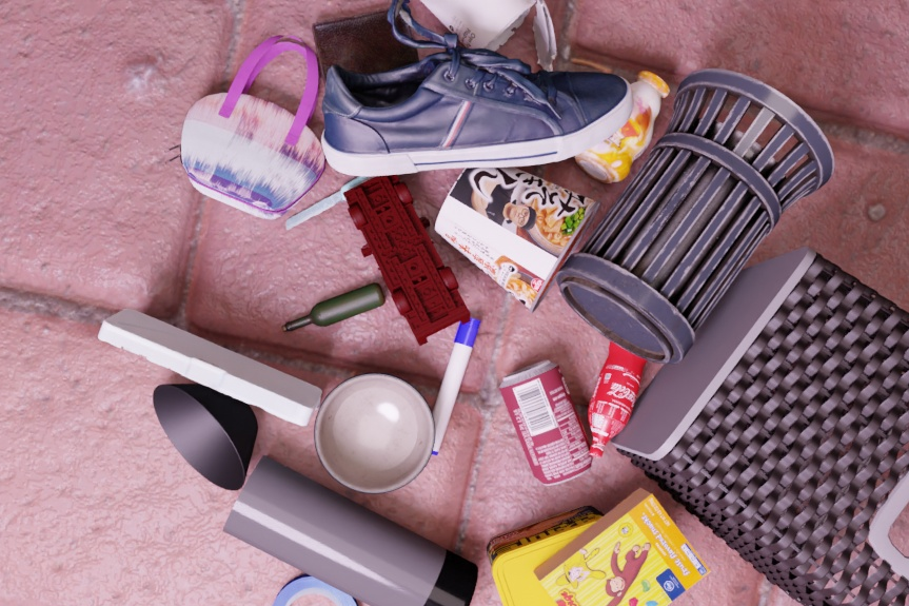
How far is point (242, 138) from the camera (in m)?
0.900
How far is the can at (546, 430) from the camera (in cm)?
95.6
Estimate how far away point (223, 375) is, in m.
0.877
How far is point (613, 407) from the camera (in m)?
0.933
